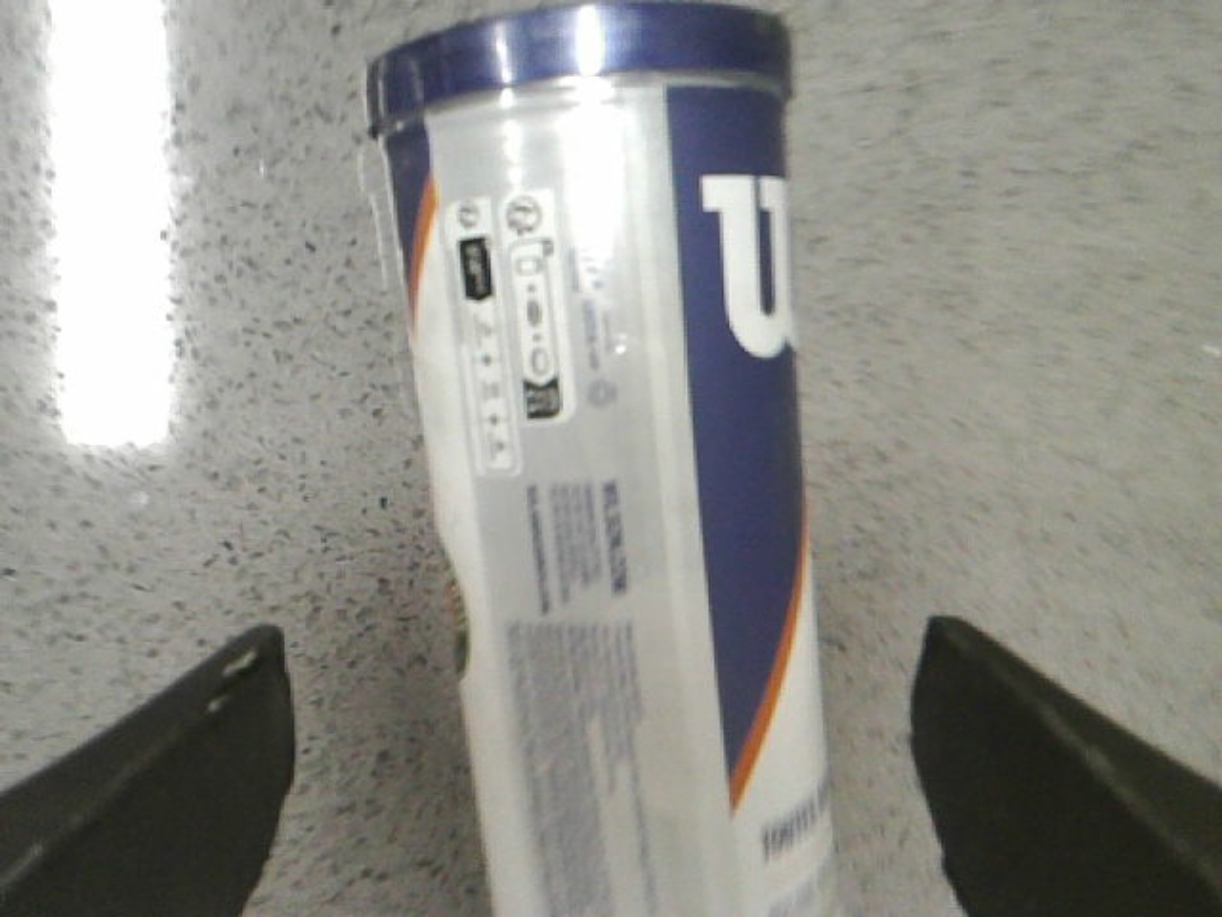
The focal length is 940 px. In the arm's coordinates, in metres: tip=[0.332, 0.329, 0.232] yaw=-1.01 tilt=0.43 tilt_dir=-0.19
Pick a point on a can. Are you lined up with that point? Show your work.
Can: pixel (611, 478)
Spot straight below the gripper: (629, 694)
Error right in the picture ~ -0.005 m
Error up in the picture ~ 0.028 m
Picture right, in the arm's axes = (cos(yaw), sin(yaw)) = (cos(-1.01), sin(-1.01)) = (0.532, -0.847)
Picture up, in the arm's axes = (-sin(yaw), cos(yaw)) = (0.847, 0.532)
Move = error right * picture right + error up * picture up = -0.005 * (0.532, -0.847) + 0.028 * (0.847, 0.532) = (0.021, 0.019) m
New position = tip + move = (0.332, 0.329) + (0.021, 0.019) = (0.353, 0.348) m
Distance to move = sqrt(0.021**2 + 0.019**2) = 0.028 m
Lined up (within 0.02 m)? 0.028 >= 0.02, so no
